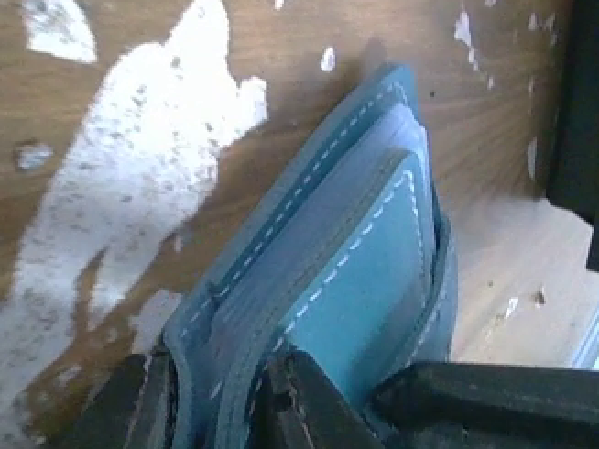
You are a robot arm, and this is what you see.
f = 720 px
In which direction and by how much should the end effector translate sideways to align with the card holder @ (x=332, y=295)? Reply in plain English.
The sideways correction needed to align the end effector with the card holder @ (x=332, y=295) is 0.6 inches right.
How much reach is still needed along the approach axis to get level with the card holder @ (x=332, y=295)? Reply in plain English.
The approach depth from the fingertips to the card holder @ (x=332, y=295) is about 0.4 inches.
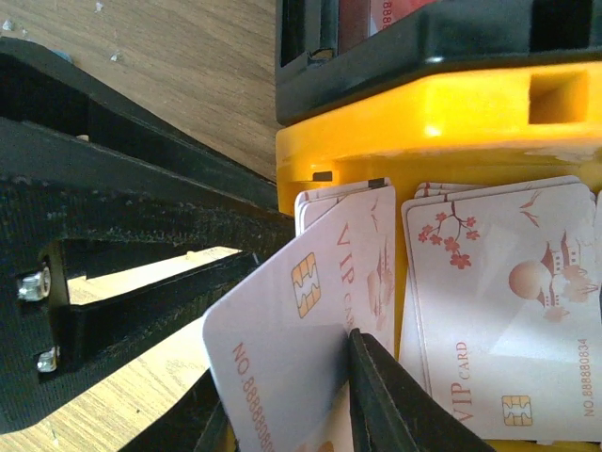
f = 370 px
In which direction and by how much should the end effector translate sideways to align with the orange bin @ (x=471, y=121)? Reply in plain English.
The sideways correction needed to align the end effector with the orange bin @ (x=471, y=121) is 0.9 inches right.
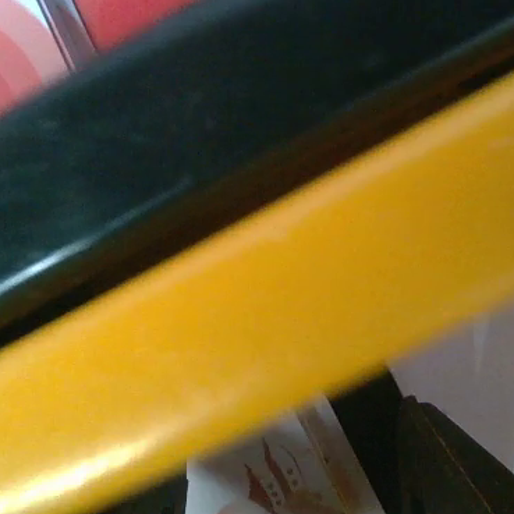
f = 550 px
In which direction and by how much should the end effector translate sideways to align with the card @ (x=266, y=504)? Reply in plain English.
The sideways correction needed to align the end effector with the card @ (x=266, y=504) is 0.2 inches left.
